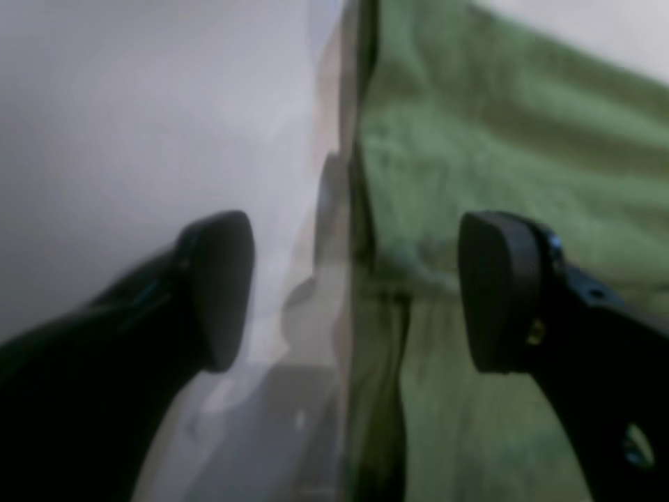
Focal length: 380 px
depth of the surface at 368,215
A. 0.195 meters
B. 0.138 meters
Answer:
B.
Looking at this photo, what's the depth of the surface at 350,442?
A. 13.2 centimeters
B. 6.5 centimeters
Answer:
A.
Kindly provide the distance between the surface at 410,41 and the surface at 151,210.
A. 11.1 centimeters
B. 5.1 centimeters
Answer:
A.
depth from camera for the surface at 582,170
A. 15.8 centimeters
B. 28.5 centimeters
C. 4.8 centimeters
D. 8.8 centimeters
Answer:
A.
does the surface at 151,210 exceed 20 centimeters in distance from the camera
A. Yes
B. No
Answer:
B.
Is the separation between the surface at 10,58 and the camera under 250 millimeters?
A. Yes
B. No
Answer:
A.
